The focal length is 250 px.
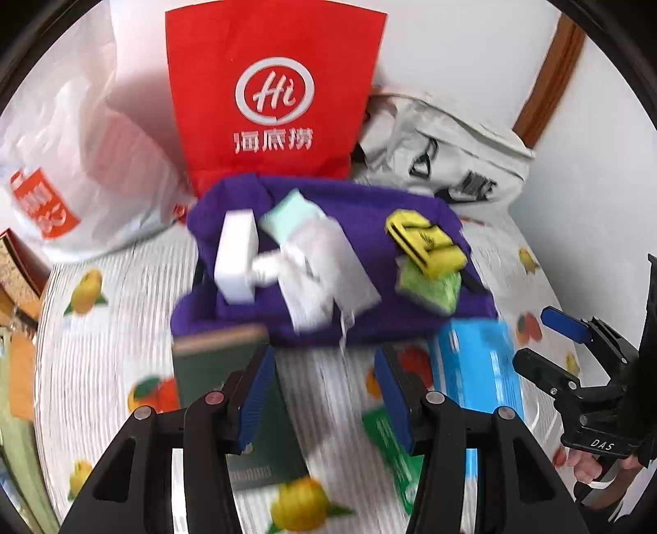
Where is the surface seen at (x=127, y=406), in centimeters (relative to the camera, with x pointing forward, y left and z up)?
(17.3, 19.8, -12.2)

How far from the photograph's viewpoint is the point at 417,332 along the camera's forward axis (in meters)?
0.242

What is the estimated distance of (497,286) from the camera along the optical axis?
0.330 m

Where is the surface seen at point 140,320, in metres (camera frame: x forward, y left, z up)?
(0.220, 0.201, -0.038)

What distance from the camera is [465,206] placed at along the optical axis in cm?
35.9

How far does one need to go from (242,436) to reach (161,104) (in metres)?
0.403

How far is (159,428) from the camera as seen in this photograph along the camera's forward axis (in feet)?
0.201

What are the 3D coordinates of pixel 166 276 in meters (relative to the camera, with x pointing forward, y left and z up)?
(0.253, 0.185, 0.011)

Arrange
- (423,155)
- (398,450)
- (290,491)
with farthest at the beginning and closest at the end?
(423,155), (398,450), (290,491)

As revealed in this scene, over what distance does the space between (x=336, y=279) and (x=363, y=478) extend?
19.4cm

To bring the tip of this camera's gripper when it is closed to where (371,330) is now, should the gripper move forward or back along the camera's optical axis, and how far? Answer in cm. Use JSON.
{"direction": "forward", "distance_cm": 9.3}

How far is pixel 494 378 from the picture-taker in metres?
0.190

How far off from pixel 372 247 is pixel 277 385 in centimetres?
21.2

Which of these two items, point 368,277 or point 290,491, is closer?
point 290,491

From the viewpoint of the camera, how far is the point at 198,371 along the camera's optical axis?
156 mm

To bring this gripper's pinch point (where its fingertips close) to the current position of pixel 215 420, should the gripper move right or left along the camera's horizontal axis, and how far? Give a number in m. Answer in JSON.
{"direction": "left", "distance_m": 0.034}

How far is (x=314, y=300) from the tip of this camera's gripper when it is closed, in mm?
89

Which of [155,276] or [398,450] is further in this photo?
[155,276]

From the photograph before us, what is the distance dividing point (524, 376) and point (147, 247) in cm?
40.4

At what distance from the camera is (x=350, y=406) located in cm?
22.0

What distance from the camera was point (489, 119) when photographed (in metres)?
0.299

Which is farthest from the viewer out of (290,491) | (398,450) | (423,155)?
(423,155)

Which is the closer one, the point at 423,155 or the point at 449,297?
the point at 449,297

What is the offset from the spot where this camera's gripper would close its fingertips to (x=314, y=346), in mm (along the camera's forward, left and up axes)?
(107, 10, -24)

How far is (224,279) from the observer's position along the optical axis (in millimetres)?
208

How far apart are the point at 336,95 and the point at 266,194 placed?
0.500 ft

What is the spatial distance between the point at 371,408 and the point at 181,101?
37.5 cm
